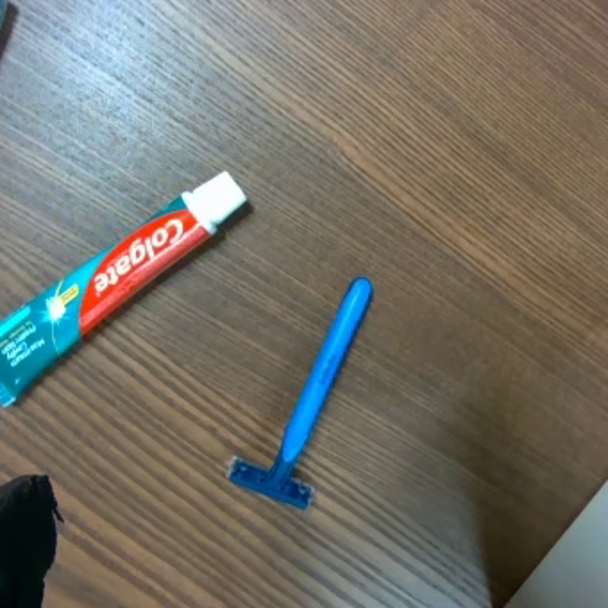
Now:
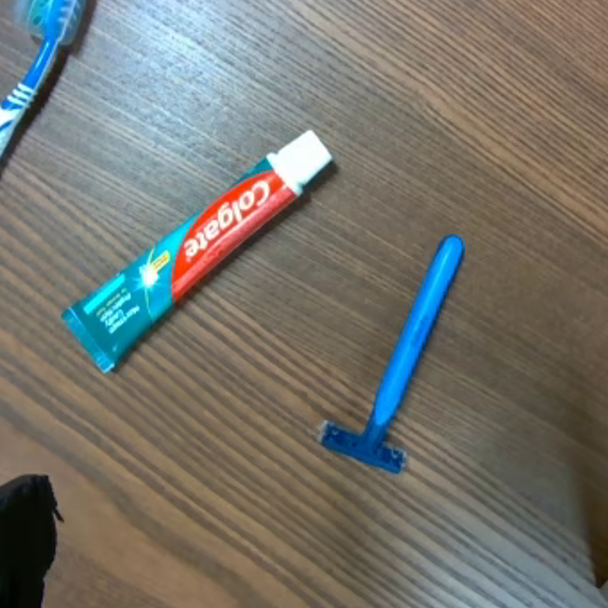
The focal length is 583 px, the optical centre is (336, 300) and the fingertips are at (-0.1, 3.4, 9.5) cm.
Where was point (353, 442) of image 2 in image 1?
[261, 478]
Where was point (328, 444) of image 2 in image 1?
[236, 480]
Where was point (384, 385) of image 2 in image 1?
[293, 421]
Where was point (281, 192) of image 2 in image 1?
[195, 230]
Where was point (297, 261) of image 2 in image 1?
[210, 298]
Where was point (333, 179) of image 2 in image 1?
[248, 219]
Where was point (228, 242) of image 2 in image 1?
[139, 277]
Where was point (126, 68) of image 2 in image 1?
[40, 98]
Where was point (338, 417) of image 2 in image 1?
[247, 453]
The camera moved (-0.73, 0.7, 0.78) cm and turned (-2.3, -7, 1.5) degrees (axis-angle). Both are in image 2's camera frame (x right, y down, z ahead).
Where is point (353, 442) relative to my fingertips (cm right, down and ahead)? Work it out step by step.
Match in image 1: (261, 478)
Lens distortion: small
Without the rotation = (261, 478) rotated by (2.3, 7, -1.5) degrees = (337, 452)
Disparity in x = 337 - 353 = -16 px
Pixels from centre = 337 - 336 = 1 px
Depth = (focal length * move right - pixels from centre * move ahead) / disparity = (583 * (-0.73) - 1 * 0.78) / (-16) = (-425.59 - 0.78) / (-16) = -426.37 / (-16) = 26.6 cm
Right of the camera = (x - centre x) * depth / focal length = (353 - 336) * 26.6 / 583 = 0.8 cm
Down from the camera = (y - centre y) * depth / focal length = (442 - 300) * 26.6 / 583 = 6.5 cm
Offset = (right, down, depth) - fingertips = (0.8, 6.5, 26.6) - (-0.1, 3.4, 9.5) = (0.9, 3.1, 17.1) cm
Between the fingers? no
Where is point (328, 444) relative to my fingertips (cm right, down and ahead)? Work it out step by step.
Match in image 1: (236, 480)
Lens distortion: small
Without the rotation = (236, 480) rotated by (2.3, 7, -1.5) degrees = (313, 454)
Disparity in x = 313 - 328 = -15 px
Pixels from centre = 313 - 336 = -23 px
Depth = (focal length * move right - pixels from centre * move ahead) / disparity = (583 * (-0.73) - (-23) * 0.78) / (-15) = (-425.59 - (-17.94)) / (-15) = -407.65 / (-15) = 27.2 cm
Right of the camera = (x - centre x) * depth / focal length = (328 - 336) * 27.2 / 583 = -0.4 cm
Down from the camera = (y - centre y) * depth / focal length = (444 - 300) * 27.2 / 583 = 6.7 cm
Offset = (right, down, depth) - fingertips = (-0.4, 6.7, 27.2) - (-0.1, 3.4, 9.5) = (-0.3, 3.3, 17.7) cm
Between the fingers? no
